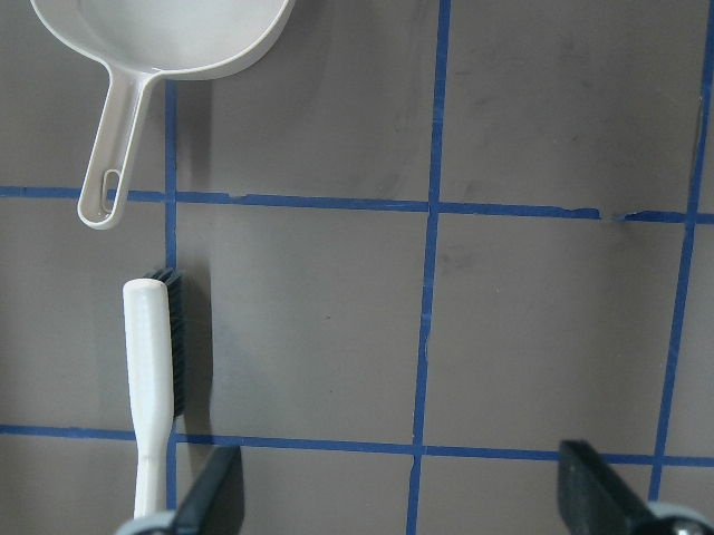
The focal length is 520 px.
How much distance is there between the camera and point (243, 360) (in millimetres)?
499

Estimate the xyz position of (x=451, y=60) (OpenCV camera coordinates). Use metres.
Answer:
(0.078, -0.181, 0.458)

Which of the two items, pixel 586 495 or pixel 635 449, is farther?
pixel 635 449

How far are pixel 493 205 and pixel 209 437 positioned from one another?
35.5 centimetres

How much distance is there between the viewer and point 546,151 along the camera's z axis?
467 millimetres

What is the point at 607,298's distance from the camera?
484 mm

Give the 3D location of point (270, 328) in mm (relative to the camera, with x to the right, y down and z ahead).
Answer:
(-89, 62, 494)

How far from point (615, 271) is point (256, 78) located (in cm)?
37.5

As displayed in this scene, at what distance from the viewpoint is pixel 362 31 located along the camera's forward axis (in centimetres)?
45.6

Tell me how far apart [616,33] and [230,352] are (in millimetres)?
457

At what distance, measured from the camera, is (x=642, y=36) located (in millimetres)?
452

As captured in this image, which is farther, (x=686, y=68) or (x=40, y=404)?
(x=40, y=404)

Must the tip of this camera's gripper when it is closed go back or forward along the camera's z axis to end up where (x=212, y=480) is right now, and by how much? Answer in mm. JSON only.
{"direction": "back", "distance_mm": 36}

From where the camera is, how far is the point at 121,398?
506 millimetres

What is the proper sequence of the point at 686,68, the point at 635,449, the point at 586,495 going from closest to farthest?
the point at 586,495
the point at 686,68
the point at 635,449

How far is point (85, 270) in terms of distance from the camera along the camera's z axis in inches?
19.27

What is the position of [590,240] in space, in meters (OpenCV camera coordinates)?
(0.210, -0.022, 0.477)

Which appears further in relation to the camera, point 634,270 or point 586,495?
point 634,270

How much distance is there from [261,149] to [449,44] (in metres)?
0.192

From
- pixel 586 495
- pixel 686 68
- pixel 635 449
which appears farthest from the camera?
pixel 635 449

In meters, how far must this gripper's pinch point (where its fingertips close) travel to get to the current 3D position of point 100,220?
0.332

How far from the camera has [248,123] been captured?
18.45 inches

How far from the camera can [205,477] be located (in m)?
0.124

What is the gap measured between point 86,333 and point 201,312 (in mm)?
115

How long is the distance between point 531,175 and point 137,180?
1.189ft

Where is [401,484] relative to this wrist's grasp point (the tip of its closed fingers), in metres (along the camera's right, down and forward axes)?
(0.026, 0.159, 0.352)

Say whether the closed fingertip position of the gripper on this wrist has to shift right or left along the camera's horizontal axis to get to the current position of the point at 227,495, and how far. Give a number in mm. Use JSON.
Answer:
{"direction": "left", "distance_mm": 45}
